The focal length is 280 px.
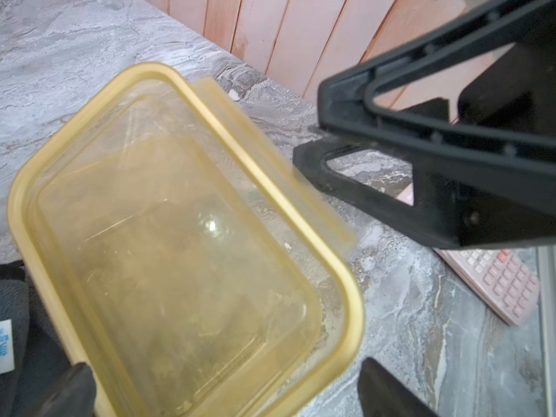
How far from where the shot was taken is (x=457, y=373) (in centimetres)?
26.1

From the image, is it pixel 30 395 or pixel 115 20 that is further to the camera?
pixel 115 20

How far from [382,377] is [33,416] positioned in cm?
9.5

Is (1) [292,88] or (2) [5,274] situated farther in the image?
(1) [292,88]

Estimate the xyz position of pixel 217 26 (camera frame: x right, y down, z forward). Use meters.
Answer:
(-0.095, -0.261, 0.421)

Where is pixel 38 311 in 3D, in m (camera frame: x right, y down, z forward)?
(-0.151, 0.061, 0.151)

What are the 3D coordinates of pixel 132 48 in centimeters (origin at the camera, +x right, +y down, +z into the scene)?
(-18.0, -18.5, 32.1)

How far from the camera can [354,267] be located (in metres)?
0.278

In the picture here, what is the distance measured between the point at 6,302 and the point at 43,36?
303mm

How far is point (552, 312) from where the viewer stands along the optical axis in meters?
0.338

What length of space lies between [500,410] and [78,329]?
1.057ft

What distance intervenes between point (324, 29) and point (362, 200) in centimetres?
33.0

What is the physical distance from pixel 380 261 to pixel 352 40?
0.265 meters

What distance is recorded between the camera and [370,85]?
90mm

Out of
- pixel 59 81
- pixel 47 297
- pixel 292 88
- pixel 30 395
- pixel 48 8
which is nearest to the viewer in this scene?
pixel 47 297

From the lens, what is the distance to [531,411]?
0.270m

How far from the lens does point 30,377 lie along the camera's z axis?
0.462 feet

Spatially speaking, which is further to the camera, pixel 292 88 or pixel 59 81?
pixel 292 88

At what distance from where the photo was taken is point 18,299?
0.139m

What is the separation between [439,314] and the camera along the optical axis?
286mm

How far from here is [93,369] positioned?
0.353 ft

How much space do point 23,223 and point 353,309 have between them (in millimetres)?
163

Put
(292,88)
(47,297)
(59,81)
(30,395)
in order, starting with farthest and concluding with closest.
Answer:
1. (292,88)
2. (59,81)
3. (30,395)
4. (47,297)
